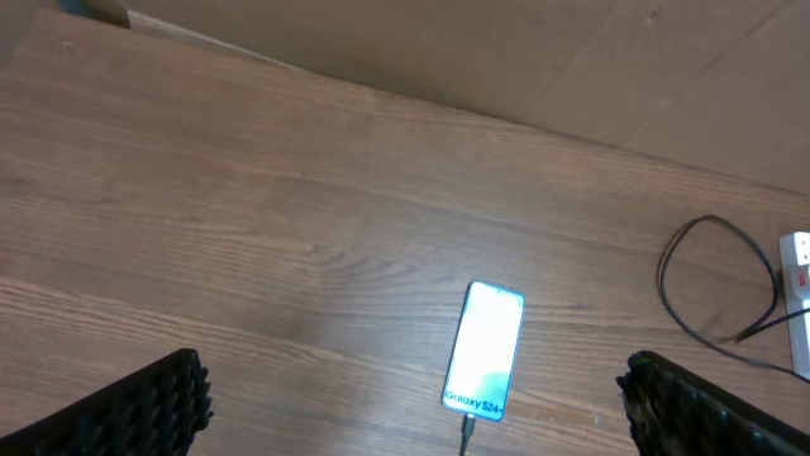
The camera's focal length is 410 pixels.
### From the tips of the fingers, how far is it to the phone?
approx. 44.1cm

